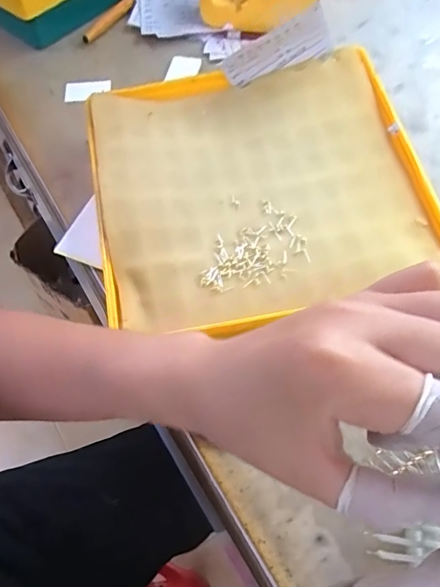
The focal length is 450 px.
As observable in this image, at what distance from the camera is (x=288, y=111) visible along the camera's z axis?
0.470 m

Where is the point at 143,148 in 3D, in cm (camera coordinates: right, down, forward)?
(-7.3, -12.3, 44.1)

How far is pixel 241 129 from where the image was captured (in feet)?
1.525

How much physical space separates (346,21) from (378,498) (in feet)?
1.991

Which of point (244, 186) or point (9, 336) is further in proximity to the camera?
point (244, 186)

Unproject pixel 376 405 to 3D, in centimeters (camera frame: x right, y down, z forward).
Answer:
(4.5, 3.4, 13.0)

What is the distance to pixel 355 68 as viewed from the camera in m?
0.482

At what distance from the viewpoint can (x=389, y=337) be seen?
5.60 inches

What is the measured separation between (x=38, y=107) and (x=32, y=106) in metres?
0.016

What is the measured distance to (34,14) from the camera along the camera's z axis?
1.853 feet

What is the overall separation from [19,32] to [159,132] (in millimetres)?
274

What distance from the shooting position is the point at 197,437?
320 mm

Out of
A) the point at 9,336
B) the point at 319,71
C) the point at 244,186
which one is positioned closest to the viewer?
the point at 9,336

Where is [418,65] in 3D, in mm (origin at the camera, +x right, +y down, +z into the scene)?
(216, -238, 577)

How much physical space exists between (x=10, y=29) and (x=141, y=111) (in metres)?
0.256

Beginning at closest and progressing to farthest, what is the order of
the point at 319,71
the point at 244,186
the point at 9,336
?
the point at 9,336 < the point at 244,186 < the point at 319,71

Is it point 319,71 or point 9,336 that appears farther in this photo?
point 319,71

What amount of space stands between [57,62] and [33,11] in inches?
2.06

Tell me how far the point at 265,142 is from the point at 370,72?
118 millimetres

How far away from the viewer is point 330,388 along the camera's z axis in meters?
0.135

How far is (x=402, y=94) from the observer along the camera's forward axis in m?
0.551

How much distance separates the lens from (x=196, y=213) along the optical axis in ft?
1.338
